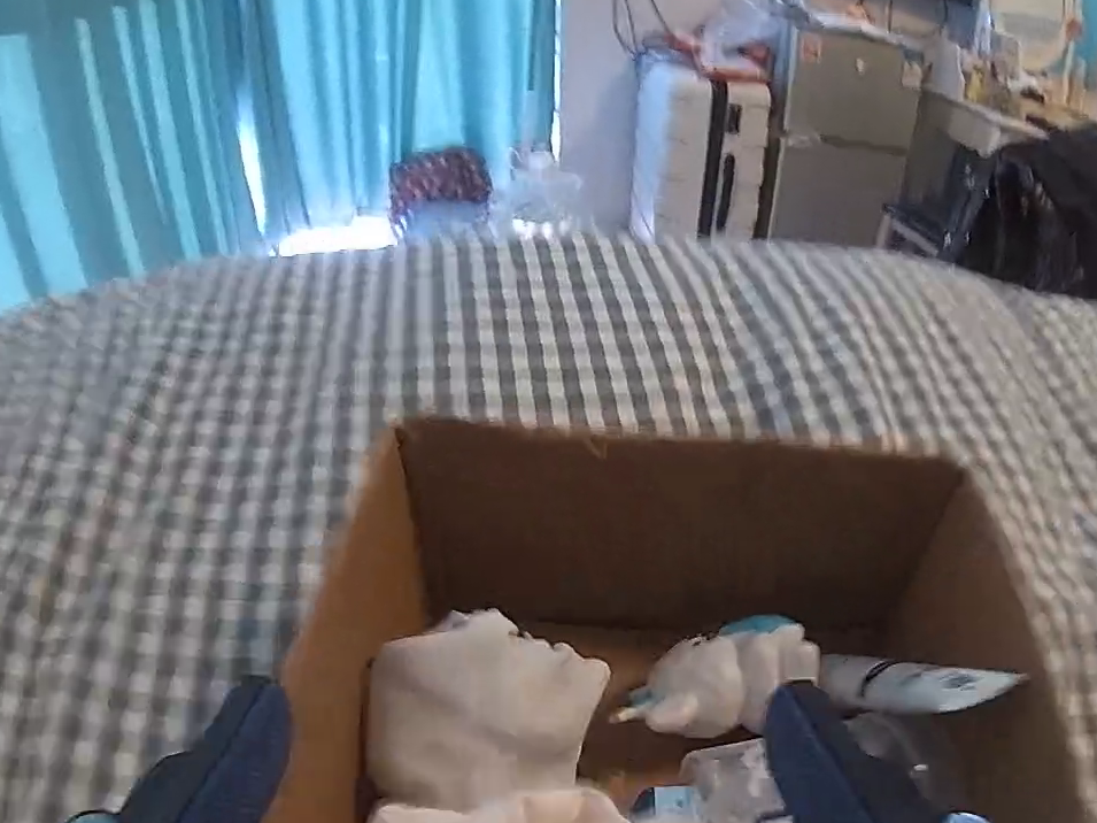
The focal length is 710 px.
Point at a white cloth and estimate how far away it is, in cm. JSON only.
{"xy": [480, 709], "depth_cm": 20.0}
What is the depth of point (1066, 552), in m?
0.303
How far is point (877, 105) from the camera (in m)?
1.466
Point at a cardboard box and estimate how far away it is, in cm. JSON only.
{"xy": [620, 548], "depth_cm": 26.8}
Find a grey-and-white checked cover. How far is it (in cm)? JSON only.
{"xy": [8, 554], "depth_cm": 30.4}
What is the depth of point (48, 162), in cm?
86.2
